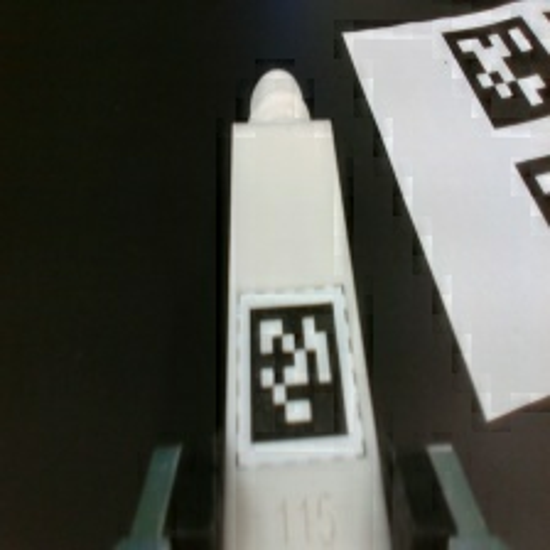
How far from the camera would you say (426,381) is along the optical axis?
120 millimetres

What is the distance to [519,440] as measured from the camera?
0.113 meters

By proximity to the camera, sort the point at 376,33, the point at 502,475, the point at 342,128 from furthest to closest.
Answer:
the point at 376,33 → the point at 342,128 → the point at 502,475

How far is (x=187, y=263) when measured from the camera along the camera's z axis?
135 mm

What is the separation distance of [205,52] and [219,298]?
88 millimetres

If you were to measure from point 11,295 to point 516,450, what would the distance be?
0.160 meters

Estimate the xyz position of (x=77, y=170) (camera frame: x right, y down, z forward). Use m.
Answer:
(-0.079, -0.022, 0.153)

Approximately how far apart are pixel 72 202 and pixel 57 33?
0.077m

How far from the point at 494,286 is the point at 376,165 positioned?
0.050 metres

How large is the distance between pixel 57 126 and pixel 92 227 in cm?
4.2

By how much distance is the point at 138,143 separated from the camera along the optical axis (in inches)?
6.29

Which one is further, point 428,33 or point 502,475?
point 428,33

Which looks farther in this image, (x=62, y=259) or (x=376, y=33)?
(x=376, y=33)

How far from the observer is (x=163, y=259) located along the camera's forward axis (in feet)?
0.446

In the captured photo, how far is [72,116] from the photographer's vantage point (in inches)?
6.55

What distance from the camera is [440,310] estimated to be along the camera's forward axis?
130 mm

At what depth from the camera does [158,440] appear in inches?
4.32

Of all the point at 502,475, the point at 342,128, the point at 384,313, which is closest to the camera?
the point at 502,475

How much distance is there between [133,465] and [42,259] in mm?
60

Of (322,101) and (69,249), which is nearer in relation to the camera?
(69,249)

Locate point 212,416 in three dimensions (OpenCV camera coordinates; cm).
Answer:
(-1.9, 2.4, 11.3)

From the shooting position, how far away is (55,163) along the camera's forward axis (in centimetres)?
15.4

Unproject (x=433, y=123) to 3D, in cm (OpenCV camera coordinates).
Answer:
(6.7, -3.6, 16.9)
